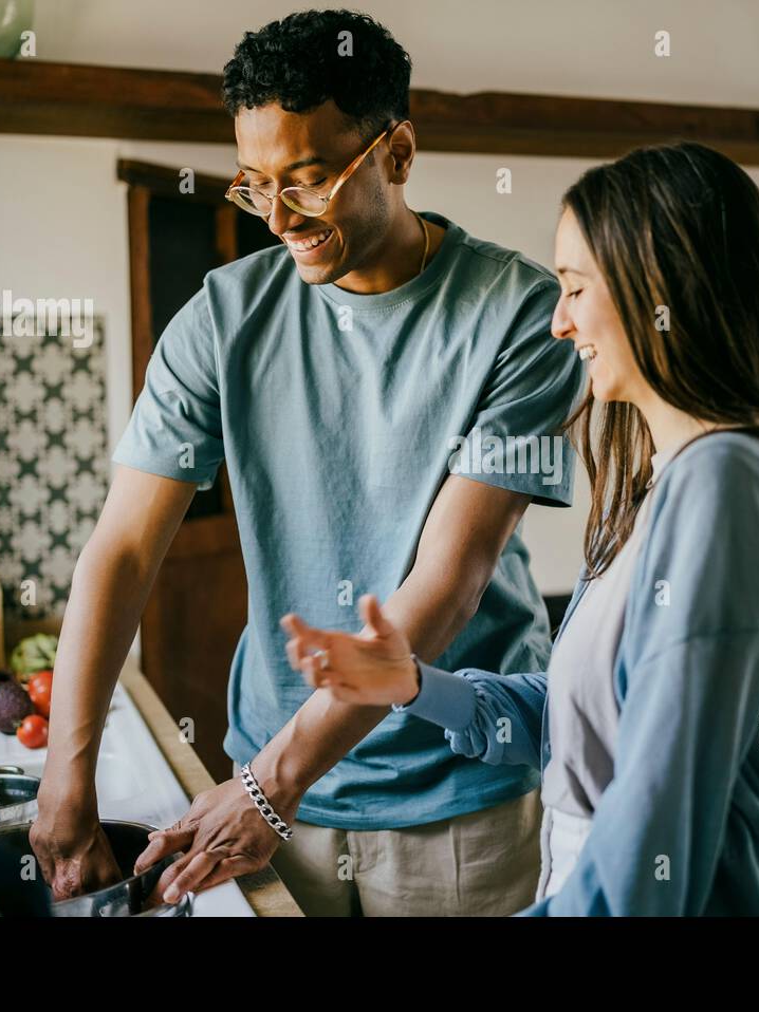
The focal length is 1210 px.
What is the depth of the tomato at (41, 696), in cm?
178.2
